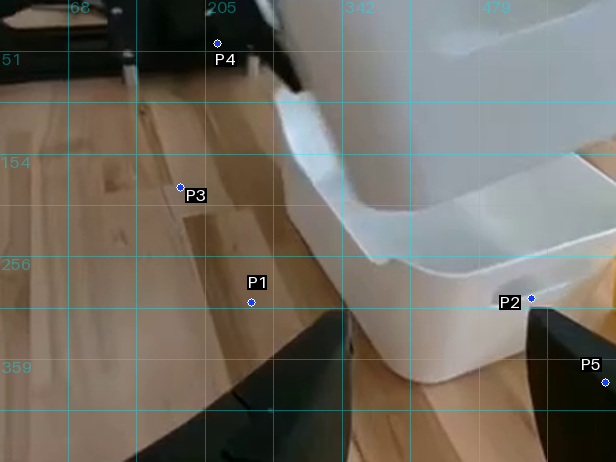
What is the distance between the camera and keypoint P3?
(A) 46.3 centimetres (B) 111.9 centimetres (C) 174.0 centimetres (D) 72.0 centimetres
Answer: A
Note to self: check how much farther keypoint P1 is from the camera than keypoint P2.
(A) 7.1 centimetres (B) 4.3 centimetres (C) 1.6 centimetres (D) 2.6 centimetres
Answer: A
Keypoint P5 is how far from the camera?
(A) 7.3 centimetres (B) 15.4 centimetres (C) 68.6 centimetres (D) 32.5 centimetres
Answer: A
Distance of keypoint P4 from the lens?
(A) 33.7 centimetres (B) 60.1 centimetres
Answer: B
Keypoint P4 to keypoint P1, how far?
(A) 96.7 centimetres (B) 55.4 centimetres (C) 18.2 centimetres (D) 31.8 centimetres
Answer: D
